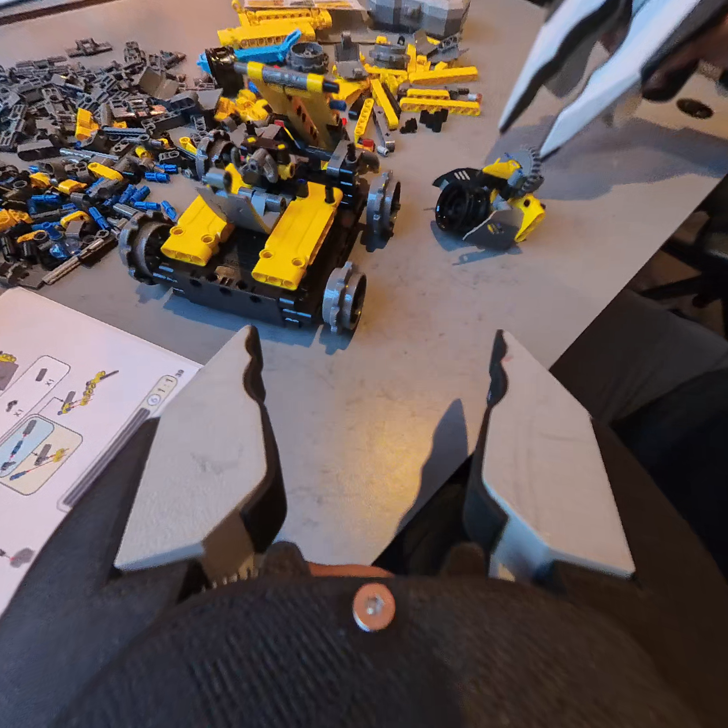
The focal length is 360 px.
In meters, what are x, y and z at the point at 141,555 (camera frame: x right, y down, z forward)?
(-0.037, 0.032, 0.062)

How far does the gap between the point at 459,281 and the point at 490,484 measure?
0.176 meters

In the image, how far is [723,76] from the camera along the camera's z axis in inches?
10.22

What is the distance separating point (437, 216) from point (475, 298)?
0.207ft

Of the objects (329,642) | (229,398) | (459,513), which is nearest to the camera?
(329,642)

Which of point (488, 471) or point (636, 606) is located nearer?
point (636, 606)

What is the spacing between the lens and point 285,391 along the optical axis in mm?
187

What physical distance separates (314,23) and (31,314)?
1.226 ft

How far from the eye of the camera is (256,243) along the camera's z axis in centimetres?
19.2

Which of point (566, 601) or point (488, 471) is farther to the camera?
point (488, 471)

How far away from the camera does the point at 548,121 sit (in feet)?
1.031

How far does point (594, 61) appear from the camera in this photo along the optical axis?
14.15 inches

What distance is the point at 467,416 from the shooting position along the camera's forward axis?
183 mm

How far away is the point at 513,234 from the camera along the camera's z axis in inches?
8.84

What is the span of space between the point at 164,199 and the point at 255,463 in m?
0.248

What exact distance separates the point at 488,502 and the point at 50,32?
1.829 feet

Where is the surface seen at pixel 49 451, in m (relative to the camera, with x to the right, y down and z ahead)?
(-0.142, 0.040, 0.168)

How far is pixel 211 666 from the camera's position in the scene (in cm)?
4.6

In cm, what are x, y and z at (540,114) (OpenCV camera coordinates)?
(16.5, -23.2, 32.0)

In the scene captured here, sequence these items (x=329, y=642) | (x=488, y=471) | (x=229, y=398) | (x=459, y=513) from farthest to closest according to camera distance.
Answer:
(x=459, y=513) > (x=229, y=398) > (x=488, y=471) > (x=329, y=642)

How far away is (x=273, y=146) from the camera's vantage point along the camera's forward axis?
179mm

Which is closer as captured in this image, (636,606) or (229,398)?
(636,606)

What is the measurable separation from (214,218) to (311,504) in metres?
0.152
